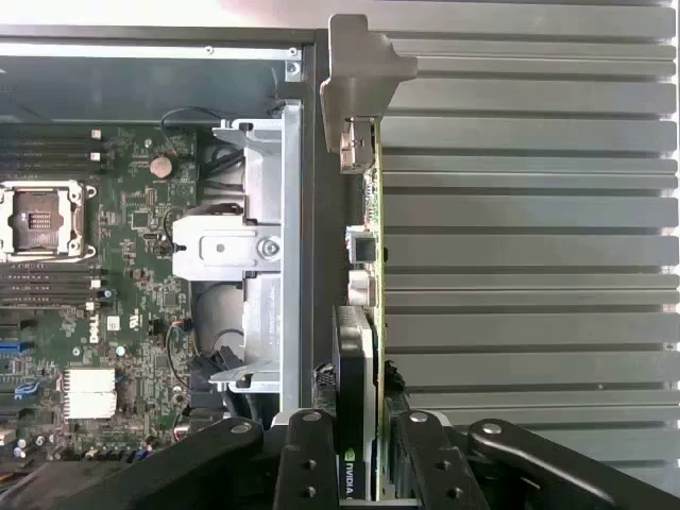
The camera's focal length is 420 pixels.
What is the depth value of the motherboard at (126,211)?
14 inches

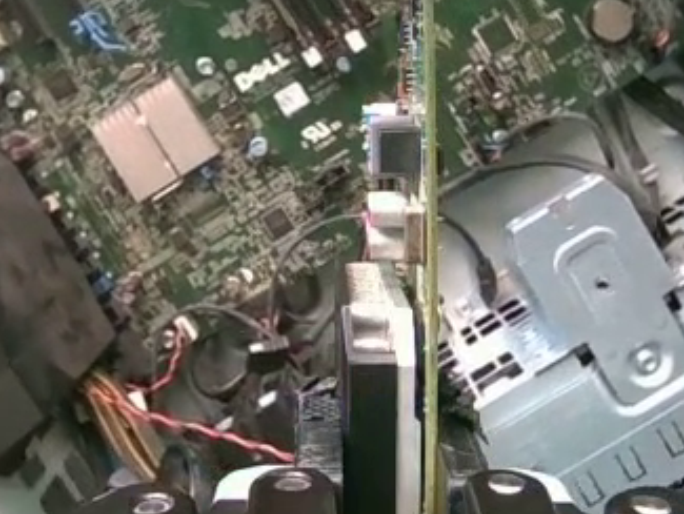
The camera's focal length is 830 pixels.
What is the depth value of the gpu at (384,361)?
5 inches

